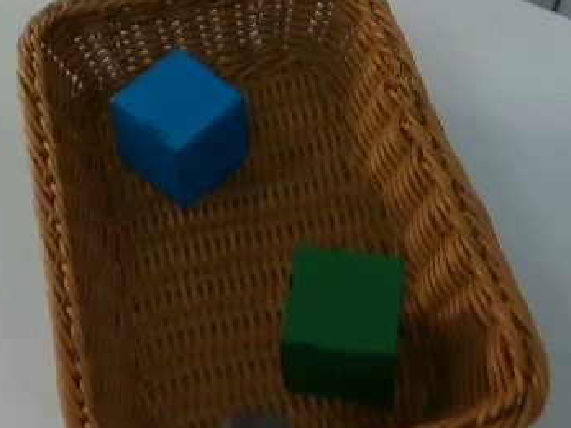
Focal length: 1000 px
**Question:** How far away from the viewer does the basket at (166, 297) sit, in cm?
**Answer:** 49.8 centimeters

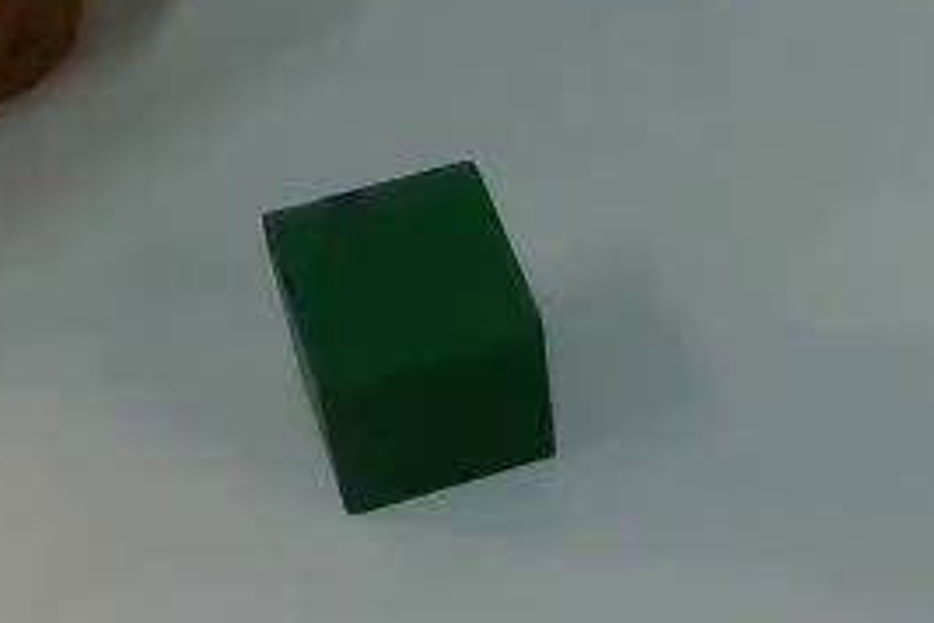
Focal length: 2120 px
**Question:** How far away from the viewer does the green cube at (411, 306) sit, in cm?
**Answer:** 43.8 centimeters

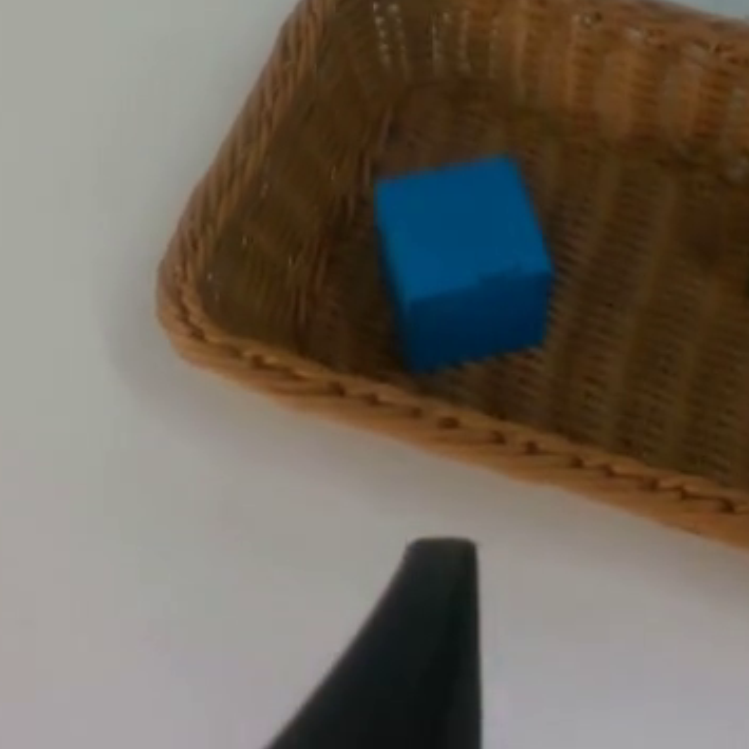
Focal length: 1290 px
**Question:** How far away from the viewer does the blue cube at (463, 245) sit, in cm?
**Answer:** 42.6 centimeters

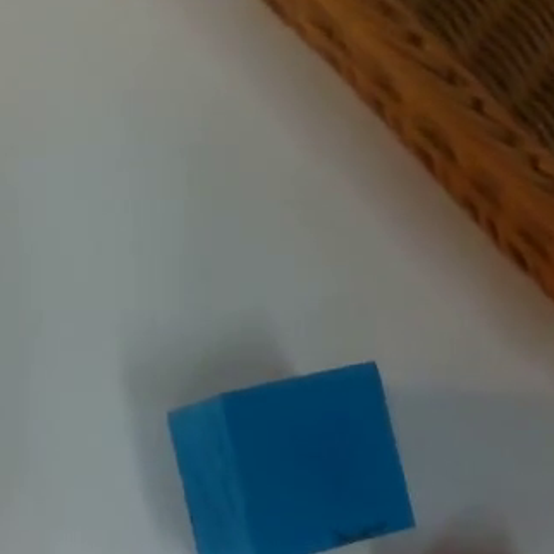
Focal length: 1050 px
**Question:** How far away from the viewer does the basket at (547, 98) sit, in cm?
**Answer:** 37.5 centimeters

